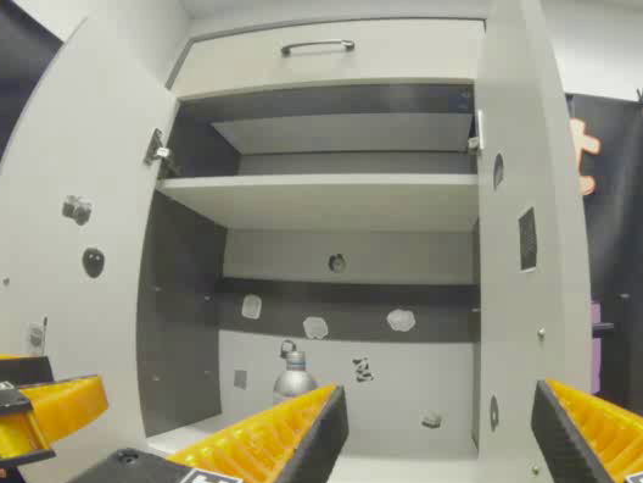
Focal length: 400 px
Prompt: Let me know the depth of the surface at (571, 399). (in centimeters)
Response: 10.5 cm

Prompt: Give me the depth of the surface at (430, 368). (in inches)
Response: 24.8 in

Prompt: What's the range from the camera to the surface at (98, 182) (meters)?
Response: 0.443 m

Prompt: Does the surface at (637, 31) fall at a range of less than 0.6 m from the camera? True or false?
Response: false

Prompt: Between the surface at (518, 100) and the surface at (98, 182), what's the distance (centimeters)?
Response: 48.3 cm

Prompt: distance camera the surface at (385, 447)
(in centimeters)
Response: 61.8 cm

